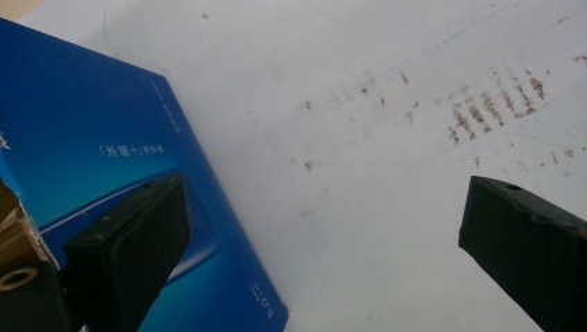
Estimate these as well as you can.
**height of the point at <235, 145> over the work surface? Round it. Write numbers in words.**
zero centimetres

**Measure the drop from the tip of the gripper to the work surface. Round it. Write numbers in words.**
fourteen centimetres

